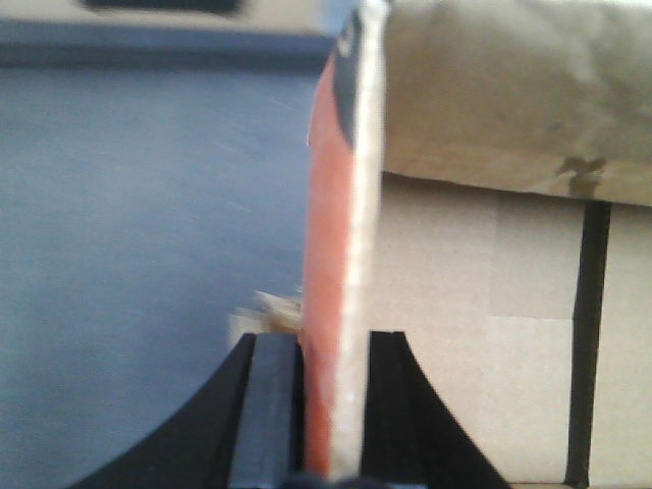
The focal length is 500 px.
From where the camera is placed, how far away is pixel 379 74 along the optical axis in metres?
0.09

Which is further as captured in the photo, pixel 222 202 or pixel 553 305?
pixel 222 202

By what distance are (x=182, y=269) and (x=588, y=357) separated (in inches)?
16.63

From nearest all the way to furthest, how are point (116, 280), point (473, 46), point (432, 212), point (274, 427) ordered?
point (274, 427) → point (473, 46) → point (432, 212) → point (116, 280)

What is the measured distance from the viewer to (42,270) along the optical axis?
1.786ft

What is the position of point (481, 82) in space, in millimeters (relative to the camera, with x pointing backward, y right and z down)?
(-136, 45, -37)

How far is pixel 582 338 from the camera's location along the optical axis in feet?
0.89

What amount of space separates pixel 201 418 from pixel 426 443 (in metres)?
0.03

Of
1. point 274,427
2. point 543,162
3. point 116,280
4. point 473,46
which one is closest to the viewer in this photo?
point 274,427

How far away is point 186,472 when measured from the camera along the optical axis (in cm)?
6.4

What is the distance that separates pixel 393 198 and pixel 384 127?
3.28 inches

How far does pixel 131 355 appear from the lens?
1.705ft

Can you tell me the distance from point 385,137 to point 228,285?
0.43 meters

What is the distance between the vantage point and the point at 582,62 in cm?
12.6

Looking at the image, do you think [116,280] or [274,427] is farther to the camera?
[116,280]

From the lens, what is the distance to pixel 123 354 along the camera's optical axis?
519 mm

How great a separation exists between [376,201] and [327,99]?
0.03 meters

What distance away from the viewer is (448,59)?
123mm

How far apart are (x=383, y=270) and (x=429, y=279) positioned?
0.02 meters

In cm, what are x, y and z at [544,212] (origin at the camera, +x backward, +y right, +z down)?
(-25.7, 11.7, -0.4)

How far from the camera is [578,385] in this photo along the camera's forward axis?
271 mm

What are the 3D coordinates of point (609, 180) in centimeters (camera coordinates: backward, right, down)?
(-20.4, 11.9, -1.6)

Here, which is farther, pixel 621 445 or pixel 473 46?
pixel 621 445
